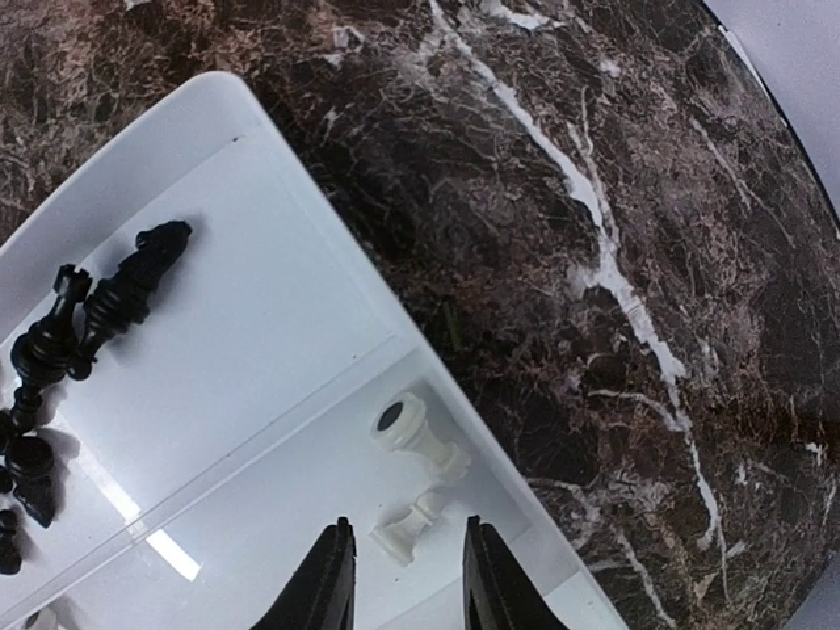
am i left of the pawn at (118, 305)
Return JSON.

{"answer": false}

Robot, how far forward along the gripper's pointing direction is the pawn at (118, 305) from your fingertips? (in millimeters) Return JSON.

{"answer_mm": 35}

